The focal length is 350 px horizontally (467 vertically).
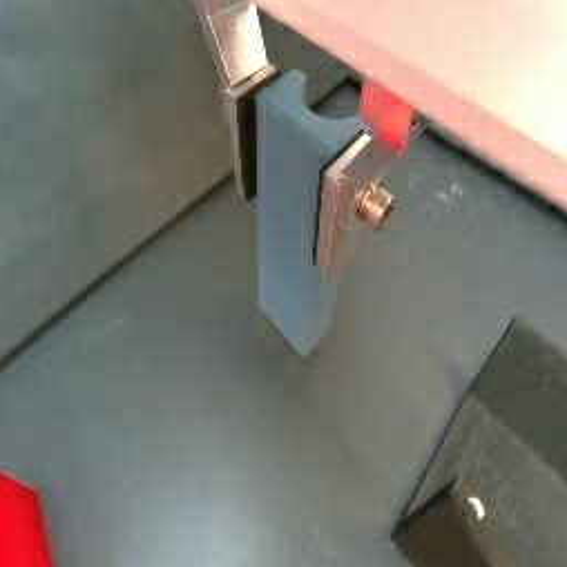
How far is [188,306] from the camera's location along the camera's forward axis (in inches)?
9.17

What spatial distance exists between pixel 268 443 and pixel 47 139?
0.641 ft

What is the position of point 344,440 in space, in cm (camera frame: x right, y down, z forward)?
(3.4, 6.6, 19.4)

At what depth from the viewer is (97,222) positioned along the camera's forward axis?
0.231 metres

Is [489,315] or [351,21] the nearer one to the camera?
[351,21]

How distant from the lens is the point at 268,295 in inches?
7.34

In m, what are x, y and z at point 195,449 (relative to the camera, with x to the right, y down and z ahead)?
(-0.049, 0.069, 0.191)

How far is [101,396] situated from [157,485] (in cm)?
5.6

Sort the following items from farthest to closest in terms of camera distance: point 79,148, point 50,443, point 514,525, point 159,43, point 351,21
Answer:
point 159,43 → point 79,148 → point 50,443 → point 514,525 → point 351,21

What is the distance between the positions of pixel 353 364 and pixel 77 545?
16.4cm

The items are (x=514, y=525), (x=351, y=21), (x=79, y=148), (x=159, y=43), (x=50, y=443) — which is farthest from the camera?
(x=159, y=43)

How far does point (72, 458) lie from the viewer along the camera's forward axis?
0.617 ft

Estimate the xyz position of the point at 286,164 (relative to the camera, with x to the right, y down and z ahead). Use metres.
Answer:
(0.001, -0.033, 0.128)

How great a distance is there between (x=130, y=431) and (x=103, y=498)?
28 millimetres

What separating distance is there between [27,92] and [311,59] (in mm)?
223

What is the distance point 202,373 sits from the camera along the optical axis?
0.211 metres

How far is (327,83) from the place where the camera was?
1.082ft

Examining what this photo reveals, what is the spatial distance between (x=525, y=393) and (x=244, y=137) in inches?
6.92

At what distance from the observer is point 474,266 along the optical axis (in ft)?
0.820

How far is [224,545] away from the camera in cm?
17.0

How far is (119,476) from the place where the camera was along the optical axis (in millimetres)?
184

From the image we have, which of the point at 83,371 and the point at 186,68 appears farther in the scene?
the point at 186,68

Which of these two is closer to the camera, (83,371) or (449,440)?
(449,440)
